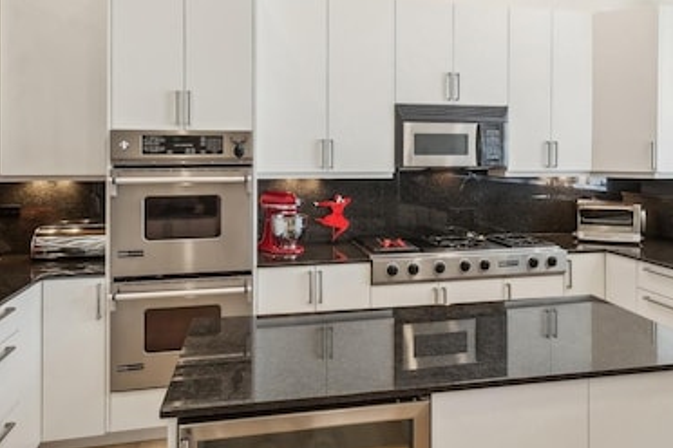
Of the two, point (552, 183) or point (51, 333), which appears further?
point (552, 183)

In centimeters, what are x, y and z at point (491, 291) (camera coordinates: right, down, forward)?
(91, 39, 313)

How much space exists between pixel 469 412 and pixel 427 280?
170 centimetres

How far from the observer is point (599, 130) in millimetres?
3467

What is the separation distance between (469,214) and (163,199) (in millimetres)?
2002

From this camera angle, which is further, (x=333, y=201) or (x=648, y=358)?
(x=333, y=201)

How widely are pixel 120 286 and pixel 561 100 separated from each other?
2.86 meters

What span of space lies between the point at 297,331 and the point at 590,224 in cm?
255

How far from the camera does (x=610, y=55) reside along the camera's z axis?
3352 mm

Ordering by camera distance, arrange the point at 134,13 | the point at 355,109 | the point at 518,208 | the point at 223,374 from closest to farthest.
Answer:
the point at 223,374
the point at 134,13
the point at 355,109
the point at 518,208

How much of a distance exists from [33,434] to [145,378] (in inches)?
20.1

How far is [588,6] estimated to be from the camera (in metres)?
3.68

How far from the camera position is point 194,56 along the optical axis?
2731 mm

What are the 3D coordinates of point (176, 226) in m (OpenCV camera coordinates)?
(-0.81, 0.00, 2.83)

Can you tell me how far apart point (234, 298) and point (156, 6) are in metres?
1.54

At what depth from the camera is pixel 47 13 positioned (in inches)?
110

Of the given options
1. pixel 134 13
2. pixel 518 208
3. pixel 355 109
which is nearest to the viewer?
pixel 134 13

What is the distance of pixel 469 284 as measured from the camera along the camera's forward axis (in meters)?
3.09

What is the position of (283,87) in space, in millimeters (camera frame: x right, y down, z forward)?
(-302, -795, 3073)

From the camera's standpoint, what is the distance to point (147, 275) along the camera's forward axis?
9.24ft

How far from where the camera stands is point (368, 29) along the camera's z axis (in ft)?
10.2

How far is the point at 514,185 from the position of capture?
3.73 metres

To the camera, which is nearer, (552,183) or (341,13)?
(341,13)
